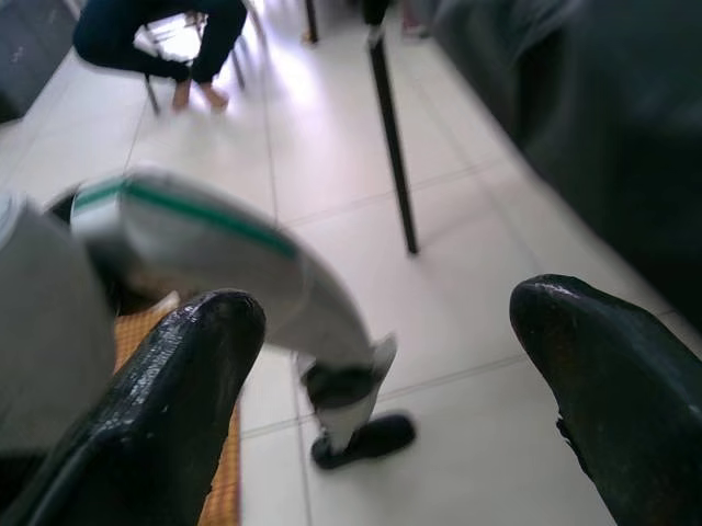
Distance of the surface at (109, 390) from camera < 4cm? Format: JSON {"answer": false}
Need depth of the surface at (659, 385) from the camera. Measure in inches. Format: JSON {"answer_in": 2.5}
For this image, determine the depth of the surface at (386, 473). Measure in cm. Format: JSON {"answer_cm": 76.9}
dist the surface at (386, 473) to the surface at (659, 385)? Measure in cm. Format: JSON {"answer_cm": 79.4}
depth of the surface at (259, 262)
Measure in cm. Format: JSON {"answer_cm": 30.7}
